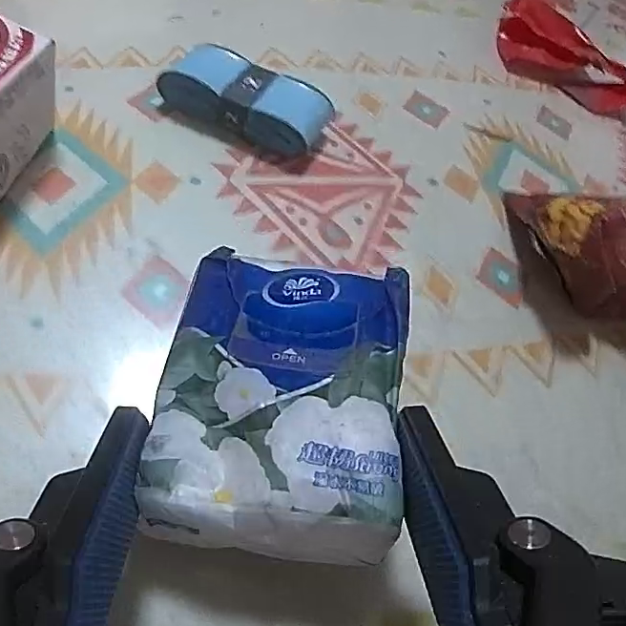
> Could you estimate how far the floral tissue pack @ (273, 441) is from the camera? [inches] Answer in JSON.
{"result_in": 4.2}
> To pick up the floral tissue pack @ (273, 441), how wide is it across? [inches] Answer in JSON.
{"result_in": 1.9}
